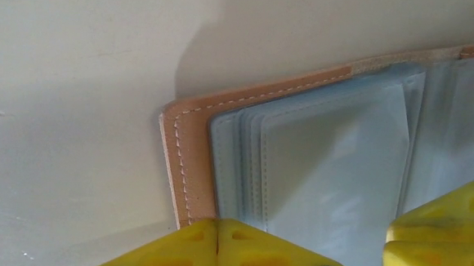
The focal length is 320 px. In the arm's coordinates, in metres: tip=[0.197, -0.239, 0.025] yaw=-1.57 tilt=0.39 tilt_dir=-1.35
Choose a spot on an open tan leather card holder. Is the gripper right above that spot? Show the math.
Open tan leather card holder: at (188, 166)
Where the gripper would land: (210, 222)
Gap right in the picture ≈ -0.006 m
Gap up in the picture ≈ 0.021 m
Picture right, in the arm's axes = (cos(yaw), sin(yaw)) = (cos(-1.57), sin(-1.57)) = (0.001, -1.000)
Picture up, in the arm's axes = (-sin(yaw), cos(yaw)) = (1.000, 0.001)
Move = gap right × picture right + gap up × picture up = -0.006 × (0.001, -1.000) + 0.021 × (1.000, 0.001) = (0.021, 0.006) m
New position = tip + move = (0.197, -0.239) + (0.021, 0.006) = (0.218, -0.233) m
Length of the move = √(0.021² + 0.006²) = 0.022 m
Lined up (within 0.02 m)? 0.022 ≥ 0.02, so no
